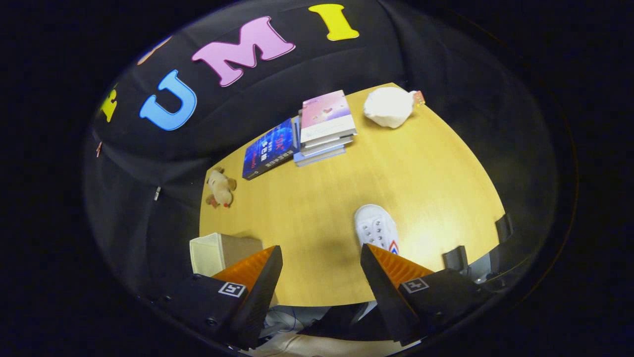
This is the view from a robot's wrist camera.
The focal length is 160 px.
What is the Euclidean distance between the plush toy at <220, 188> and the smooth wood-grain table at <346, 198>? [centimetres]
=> Approximately 51.5 cm
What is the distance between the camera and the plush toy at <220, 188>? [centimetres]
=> Approximately 58.5 cm
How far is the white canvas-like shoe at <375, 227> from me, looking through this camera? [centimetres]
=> Approximately 30.7 cm
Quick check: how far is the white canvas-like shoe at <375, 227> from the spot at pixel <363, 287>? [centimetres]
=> Approximately 17.2 cm
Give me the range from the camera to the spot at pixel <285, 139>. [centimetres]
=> Approximately 51.9 cm
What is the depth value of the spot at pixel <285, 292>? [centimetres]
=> Approximately 35.4 cm
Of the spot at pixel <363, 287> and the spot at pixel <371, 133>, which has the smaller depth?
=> The spot at pixel <363, 287>
